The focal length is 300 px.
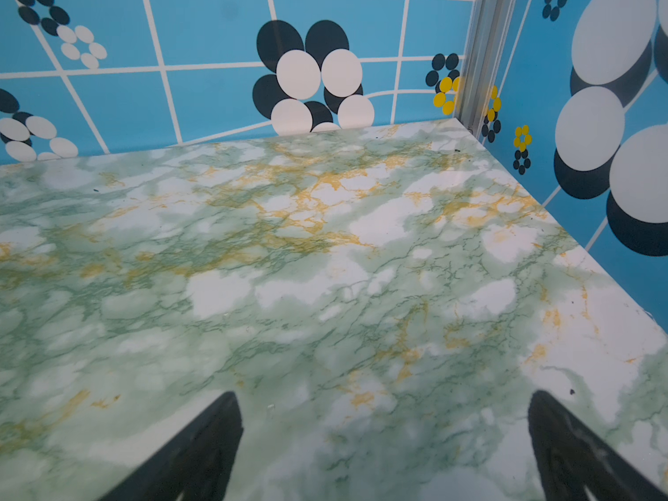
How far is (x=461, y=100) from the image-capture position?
443 mm

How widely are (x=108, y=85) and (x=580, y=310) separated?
0.532 meters

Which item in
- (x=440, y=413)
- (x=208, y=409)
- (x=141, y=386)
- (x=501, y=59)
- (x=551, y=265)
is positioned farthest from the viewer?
(x=501, y=59)

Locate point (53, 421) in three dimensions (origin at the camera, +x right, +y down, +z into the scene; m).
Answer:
(-0.150, 0.086, 0.191)

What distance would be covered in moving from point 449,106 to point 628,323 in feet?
1.269

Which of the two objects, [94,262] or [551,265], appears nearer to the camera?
[551,265]

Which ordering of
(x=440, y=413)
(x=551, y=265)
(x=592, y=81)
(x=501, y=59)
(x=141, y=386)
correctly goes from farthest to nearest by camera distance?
(x=501, y=59)
(x=592, y=81)
(x=551, y=265)
(x=141, y=386)
(x=440, y=413)

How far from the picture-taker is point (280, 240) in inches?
10.67

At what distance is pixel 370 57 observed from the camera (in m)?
0.405

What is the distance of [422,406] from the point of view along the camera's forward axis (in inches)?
6.79

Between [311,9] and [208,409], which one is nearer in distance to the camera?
[208,409]

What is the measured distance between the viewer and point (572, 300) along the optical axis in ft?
0.677

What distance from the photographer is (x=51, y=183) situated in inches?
13.65

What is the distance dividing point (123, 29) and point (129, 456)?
0.392 metres

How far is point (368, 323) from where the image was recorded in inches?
8.29

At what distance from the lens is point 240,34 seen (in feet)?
1.216

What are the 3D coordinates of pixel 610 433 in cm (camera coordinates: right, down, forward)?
(15.6, 9.7, 15.1)

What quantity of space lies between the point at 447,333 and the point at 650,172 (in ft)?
0.766

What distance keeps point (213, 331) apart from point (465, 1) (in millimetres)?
478

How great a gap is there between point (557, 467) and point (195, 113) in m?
0.475

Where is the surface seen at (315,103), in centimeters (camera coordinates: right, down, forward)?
(-2.3, -20.0, 43.3)

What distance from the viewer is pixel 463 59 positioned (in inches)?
16.60

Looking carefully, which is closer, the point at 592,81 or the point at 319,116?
the point at 592,81
